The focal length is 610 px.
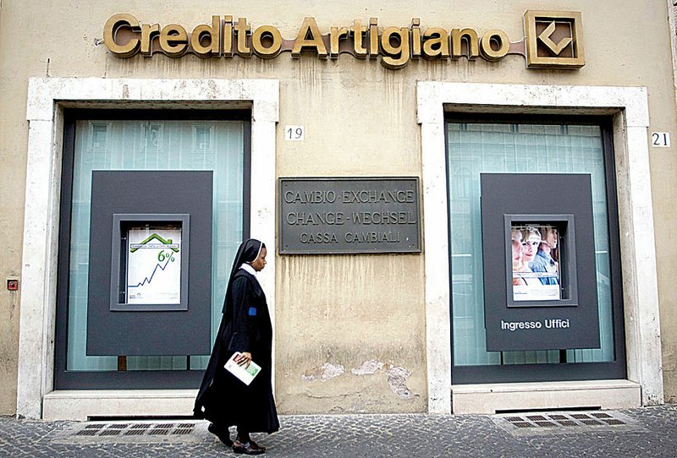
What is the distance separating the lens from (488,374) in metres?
6.80

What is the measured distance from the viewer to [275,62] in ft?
22.0

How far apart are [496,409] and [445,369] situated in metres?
0.68

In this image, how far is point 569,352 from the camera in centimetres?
698

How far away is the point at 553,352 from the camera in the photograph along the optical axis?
22.8 ft

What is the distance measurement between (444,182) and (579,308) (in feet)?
6.65

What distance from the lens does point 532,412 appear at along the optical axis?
256 inches

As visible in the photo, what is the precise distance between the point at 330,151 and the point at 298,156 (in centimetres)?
35

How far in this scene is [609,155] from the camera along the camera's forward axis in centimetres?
719

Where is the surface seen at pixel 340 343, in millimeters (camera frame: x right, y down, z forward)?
(22, 1216, 6477)

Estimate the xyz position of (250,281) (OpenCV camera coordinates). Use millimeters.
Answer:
(-742, 444, 5125)

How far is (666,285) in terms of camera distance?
680cm

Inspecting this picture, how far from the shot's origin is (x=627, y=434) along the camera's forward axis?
18.7 feet

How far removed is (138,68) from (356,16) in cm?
247

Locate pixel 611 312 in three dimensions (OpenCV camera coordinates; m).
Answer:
(3.15, 0.96, 7.05)

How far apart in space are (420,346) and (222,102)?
340 cm

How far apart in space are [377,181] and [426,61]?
1481mm

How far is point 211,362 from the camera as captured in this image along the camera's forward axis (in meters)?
5.25
